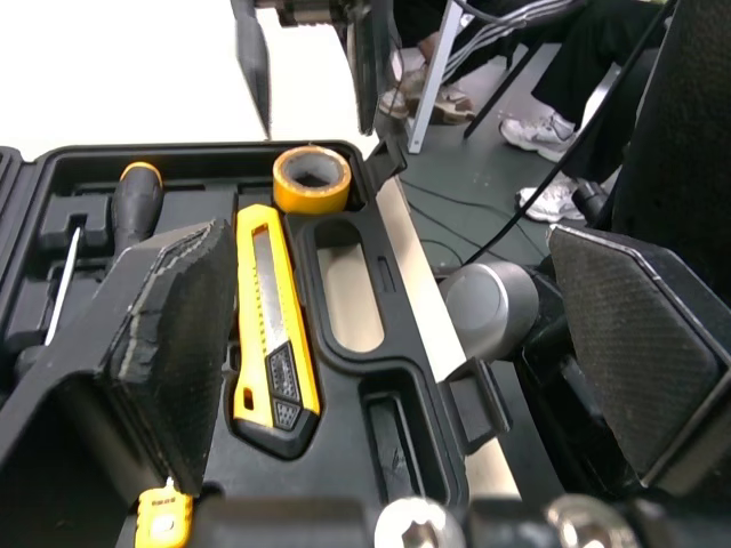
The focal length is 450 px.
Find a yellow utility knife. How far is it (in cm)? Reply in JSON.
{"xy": [275, 394], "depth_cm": 20.5}
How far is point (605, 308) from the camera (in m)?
0.079
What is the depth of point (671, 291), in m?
0.065
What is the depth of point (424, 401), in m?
0.206
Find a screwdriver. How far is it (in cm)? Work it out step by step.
Location: (138, 194)
Opposite edges: (112, 212), (158, 214)
Apparent size = sqrt((158 - 112)^2 + (214 - 212)^2) = 46 px
Actual size ≈ 2.5 cm
Depth = focal length * actual size / apparent size = 450 * 2.5 / 46 = 24.5 cm
